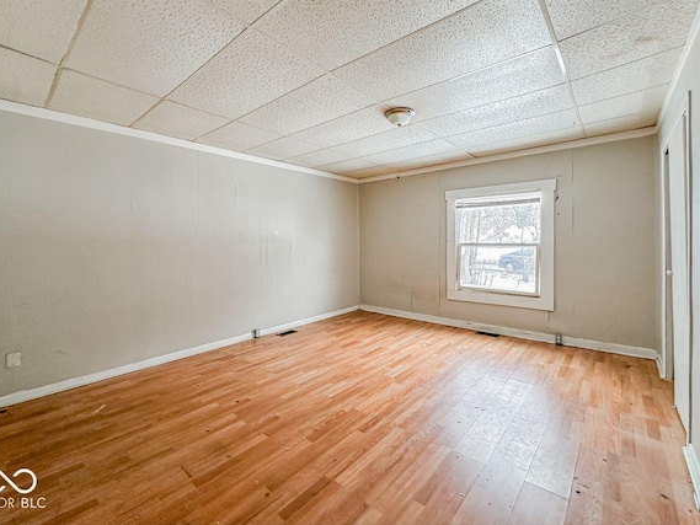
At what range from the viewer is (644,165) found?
11.6 feet

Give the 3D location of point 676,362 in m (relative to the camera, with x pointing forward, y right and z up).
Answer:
(2.55, 2.54, -0.78)

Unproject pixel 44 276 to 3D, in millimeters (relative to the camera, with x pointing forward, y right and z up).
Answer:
(2799, -2660, -117)

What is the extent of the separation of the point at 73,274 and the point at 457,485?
3.50 metres

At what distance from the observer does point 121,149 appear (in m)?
3.21

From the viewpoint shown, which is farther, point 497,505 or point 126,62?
point 126,62

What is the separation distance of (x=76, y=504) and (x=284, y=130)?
10.5ft

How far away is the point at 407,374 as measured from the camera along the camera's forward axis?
3.20m

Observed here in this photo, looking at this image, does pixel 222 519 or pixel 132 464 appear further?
pixel 132 464

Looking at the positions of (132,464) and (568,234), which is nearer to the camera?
(132,464)

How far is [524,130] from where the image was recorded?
3.52m

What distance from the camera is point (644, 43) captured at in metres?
1.96

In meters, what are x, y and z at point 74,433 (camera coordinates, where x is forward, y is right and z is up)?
(2.23, -1.91, -1.18)

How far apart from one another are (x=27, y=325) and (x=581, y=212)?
5.73 metres

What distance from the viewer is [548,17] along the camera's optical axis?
5.62ft

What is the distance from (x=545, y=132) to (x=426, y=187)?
1909 millimetres

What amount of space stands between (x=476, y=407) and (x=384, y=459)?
101cm

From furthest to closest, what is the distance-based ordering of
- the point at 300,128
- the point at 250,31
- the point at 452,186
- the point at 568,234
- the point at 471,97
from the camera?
the point at 452,186, the point at 568,234, the point at 300,128, the point at 471,97, the point at 250,31

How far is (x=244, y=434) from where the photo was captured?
2212 millimetres

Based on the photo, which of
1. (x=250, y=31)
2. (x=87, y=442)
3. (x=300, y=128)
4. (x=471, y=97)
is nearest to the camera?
(x=250, y=31)

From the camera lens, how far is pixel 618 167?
12.0 ft

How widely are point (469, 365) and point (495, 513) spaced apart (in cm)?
193

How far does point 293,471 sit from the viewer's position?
6.06 feet
